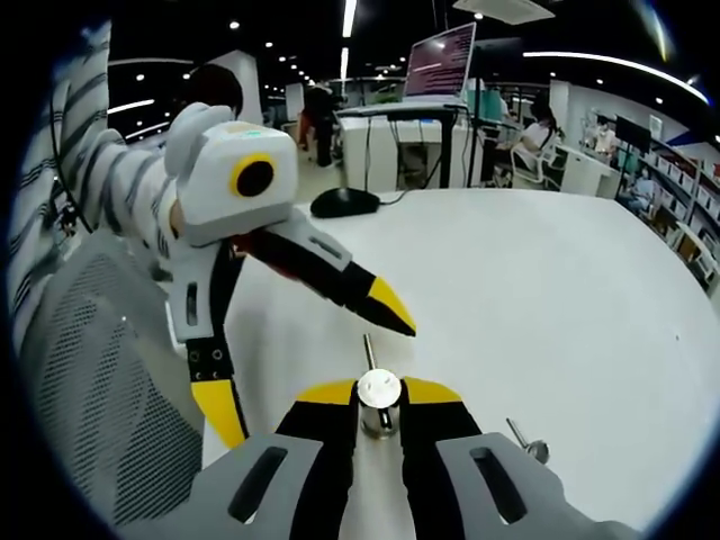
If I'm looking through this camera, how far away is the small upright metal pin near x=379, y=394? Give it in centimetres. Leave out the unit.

9.5

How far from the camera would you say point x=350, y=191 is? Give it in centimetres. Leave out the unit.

37.1

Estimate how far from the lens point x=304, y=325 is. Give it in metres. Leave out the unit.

0.201

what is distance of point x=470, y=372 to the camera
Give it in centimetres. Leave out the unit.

15.7

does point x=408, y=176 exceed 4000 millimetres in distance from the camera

no

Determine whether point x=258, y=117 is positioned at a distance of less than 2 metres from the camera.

no

